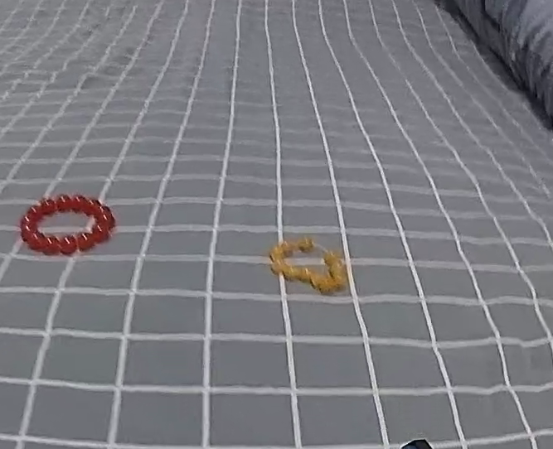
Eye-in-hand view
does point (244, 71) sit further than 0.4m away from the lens yes
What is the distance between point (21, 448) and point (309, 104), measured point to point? roughly 0.51m
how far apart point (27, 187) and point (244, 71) Close to 0.37m.
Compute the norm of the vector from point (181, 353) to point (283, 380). I get 0.06m.
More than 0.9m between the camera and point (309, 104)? no
